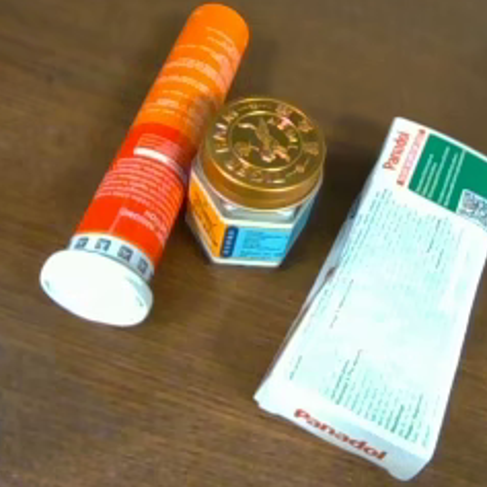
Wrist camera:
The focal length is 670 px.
Operator: To list the gold-capped jar ahead of the orange bottle at (97, 272) when naming things across the image from one edge to the other, which edge, left or right, do you begin at?
Robot: right
Operator: Scanning this image left to right, as in English, would you reach the orange bottle at (97, 272) before or after the centre?
Robot: before
